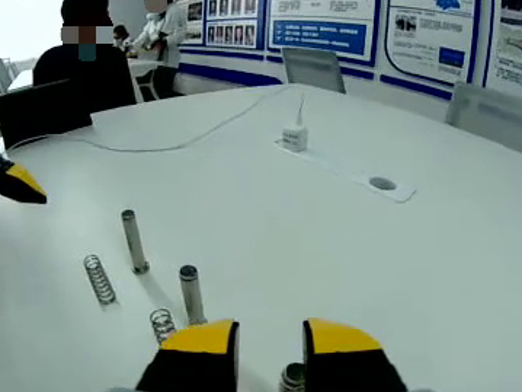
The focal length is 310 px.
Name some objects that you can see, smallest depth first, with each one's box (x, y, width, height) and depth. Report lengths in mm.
- metal pin: [179, 265, 27, 60], 168 mm
- metal spring: [150, 307, 27, 38], 198 mm
- metal spring: [83, 254, 33, 51], 210 mm
- metal pin: [121, 210, 29, 64], 239 mm
- white glue bottle: [282, 95, 26, 58], 502 mm
- gray office chair: [282, 48, 64, 45], 1653 mm
- gray office chair: [137, 66, 46, 36], 2281 mm

